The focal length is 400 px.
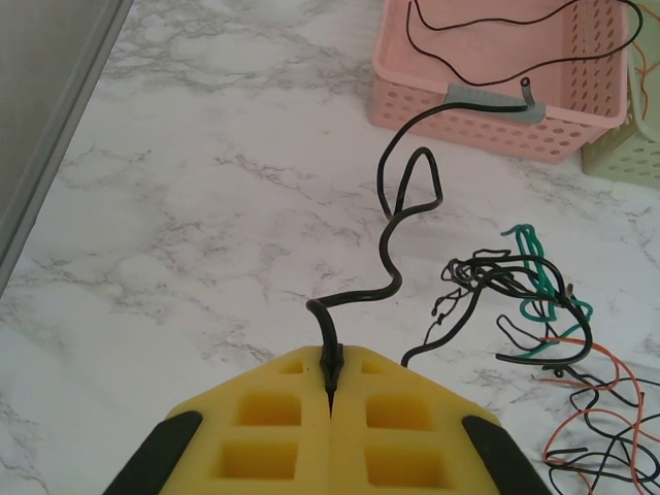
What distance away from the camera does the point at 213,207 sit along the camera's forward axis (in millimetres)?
366

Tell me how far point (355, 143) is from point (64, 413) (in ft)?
1.100

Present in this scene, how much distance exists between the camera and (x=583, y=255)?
0.367m

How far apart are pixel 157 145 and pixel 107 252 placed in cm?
11.2

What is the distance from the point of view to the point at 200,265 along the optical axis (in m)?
0.347

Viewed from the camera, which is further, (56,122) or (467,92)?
(56,122)

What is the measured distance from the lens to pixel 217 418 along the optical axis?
64 millimetres

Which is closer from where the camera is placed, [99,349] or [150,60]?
[99,349]

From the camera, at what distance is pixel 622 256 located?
36.8 cm

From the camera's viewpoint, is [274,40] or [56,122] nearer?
[56,122]

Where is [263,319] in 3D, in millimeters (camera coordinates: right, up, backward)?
(-54, -60, -334)

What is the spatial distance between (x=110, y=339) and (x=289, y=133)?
244mm

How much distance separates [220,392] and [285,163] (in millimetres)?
332

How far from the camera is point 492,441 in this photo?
0.192 feet

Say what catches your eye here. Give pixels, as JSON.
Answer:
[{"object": "black cable", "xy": [397, 222]}]

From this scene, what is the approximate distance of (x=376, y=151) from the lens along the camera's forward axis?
15.53 inches

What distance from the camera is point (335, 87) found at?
16.50 inches

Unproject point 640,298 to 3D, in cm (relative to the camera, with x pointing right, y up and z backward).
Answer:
(27.9, -4.6, -35.5)
